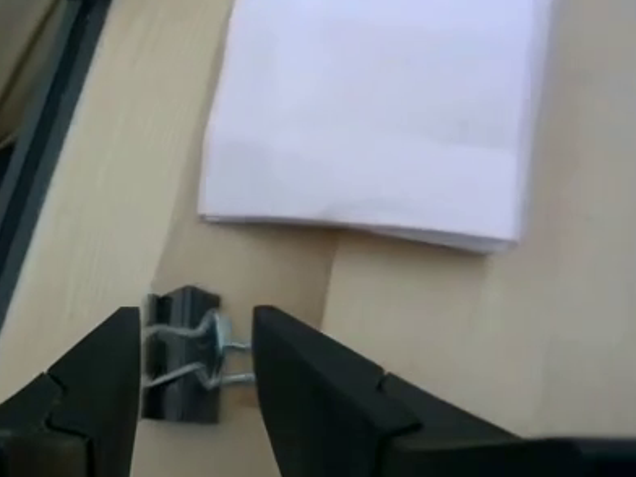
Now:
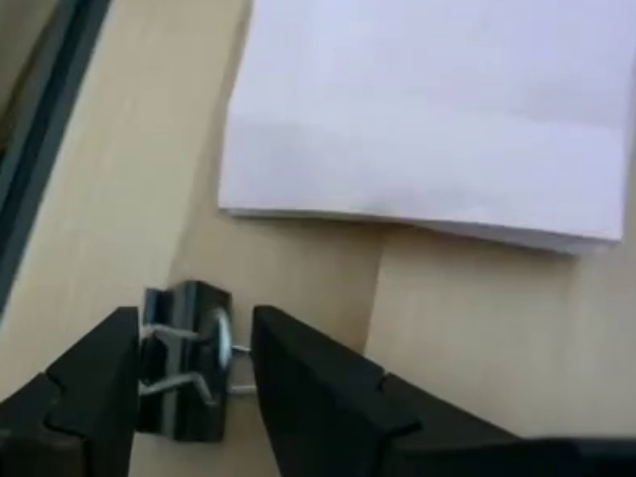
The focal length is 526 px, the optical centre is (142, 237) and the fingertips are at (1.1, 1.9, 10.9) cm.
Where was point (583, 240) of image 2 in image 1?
[490, 241]
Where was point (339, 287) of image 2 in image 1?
[299, 285]
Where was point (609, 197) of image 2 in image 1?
[506, 204]
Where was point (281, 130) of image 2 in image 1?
[252, 148]
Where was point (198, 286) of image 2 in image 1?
[193, 290]
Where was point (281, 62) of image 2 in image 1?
[252, 90]
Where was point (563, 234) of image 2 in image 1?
[475, 236]
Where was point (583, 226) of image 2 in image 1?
[489, 229]
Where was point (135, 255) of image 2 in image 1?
[128, 259]
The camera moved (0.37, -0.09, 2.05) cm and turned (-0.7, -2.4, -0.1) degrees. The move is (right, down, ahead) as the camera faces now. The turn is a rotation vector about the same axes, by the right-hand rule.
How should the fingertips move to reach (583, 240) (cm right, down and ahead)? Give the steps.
In image 1: (490, 241)
Lens distortion: small
With the camera's turn undone = (490, 241) rotated by (0.7, 2.4, 0.1) degrees = (523, 235)
Disparity in x = 523 − 583 = -60 px
Pixels from centre = 523 − 142 = 381 px
Depth = (focal length × move right − pixels from centre × move ahead) ÷ disparity = (526 × 0.37 − 381 × 2.05) ÷ (-60) = (194.62 − 781.05) ÷ (-60) = -586.43 ÷ (-60) = 9.8 cm
Right of the camera = (x − centre x) × depth ÷ focal length = (583 − 142) × 9.8 ÷ 526 = 8.2 cm
Down from the camera = (y − centre y) × depth ÷ focal length = (240 − 237) × 9.8 ÷ 526 = 0.1 cm
Offset = (right, down, depth) − fingertips = (8.2, 0.1, 9.8) − (1.1, 1.9, 10.9) = (7.1, -1.8, -1.1) cm
Between the fingers? no
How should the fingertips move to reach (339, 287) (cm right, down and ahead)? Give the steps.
In image 1: (299, 285)
Lens distortion: small
With the camera's turn undone = (299, 285) rotated by (0.7, 2.4, 0.1) degrees = (323, 279)
Disparity in x = 323 − 339 = -16 px
Pixels from centre = 323 − 142 = 181 px
Depth = (focal length × move right − pixels from centre × move ahead) ÷ disparity = (526 × 0.37 − 181 × 2.05) ÷ (-16) = (194.62 − 371.05) ÷ (-16) = -176.43 ÷ (-16) = 11.0 cm
Right of the camera = (x − centre x) × depth ÷ focal length = (339 − 142) × 11.0 ÷ 526 = 4.1 cm
Down from the camera = (y − centre y) × depth ÷ focal length = (287 − 237) × 11.0 ÷ 526 = 1.0 cm
Offset = (right, down, depth) − fingertips = (4.1, 1.0, 11.0) − (1.1, 1.9, 10.9) = (3.0, -0.9, 0.1) cm
Between the fingers? maybe
